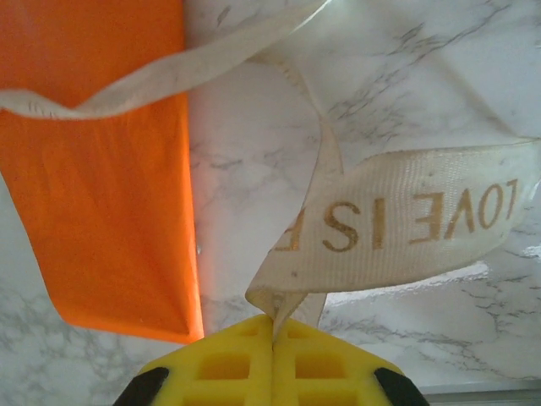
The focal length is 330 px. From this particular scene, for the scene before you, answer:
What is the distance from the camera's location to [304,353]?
0.071 m

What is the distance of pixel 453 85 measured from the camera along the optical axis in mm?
198

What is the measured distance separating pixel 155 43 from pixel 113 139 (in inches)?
3.28

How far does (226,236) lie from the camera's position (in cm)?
28.3

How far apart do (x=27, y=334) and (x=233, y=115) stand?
1.371 feet

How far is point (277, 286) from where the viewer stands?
82 mm

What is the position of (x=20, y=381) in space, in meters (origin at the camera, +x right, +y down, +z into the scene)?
(-0.353, 0.249, 0.468)

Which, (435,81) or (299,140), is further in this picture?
(299,140)

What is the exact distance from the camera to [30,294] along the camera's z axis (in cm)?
41.3

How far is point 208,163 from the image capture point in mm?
274

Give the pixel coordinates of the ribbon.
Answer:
(406, 212)

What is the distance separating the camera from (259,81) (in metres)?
0.242

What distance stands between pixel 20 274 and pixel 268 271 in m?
0.456

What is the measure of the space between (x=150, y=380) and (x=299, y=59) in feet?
0.714

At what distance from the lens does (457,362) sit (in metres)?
0.234

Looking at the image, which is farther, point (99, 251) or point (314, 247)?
point (99, 251)

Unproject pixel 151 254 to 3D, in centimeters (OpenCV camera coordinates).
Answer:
(-10.3, 4.2, 28.7)

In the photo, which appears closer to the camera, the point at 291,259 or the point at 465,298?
the point at 291,259
